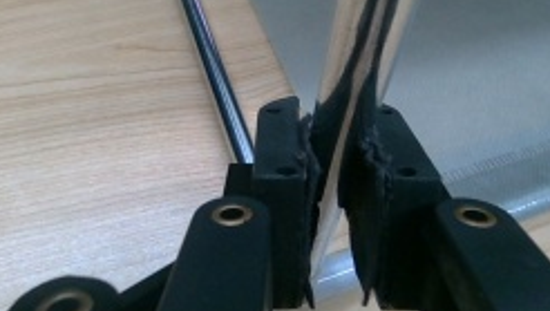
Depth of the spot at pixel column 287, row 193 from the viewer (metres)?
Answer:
Approx. 0.080 metres.
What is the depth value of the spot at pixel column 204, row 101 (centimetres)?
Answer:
Approx. 19.6 centimetres.
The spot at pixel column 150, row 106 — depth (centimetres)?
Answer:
Approx. 19.3 centimetres.
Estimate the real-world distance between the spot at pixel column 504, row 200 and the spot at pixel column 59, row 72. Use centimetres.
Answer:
Approx. 18.3 centimetres.
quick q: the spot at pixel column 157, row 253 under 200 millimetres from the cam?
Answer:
Yes.
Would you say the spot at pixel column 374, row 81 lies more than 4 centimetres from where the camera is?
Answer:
Yes.
